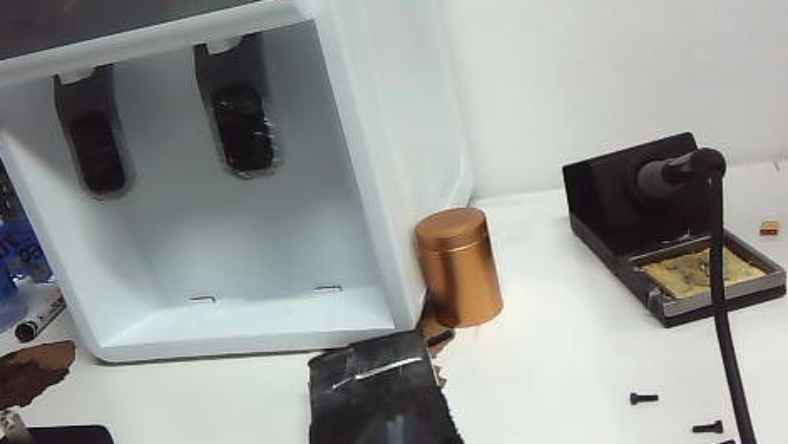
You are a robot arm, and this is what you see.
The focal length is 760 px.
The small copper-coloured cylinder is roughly 43 millimetres across.
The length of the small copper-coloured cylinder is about 73 millimetres.
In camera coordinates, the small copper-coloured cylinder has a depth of 454 millimetres.
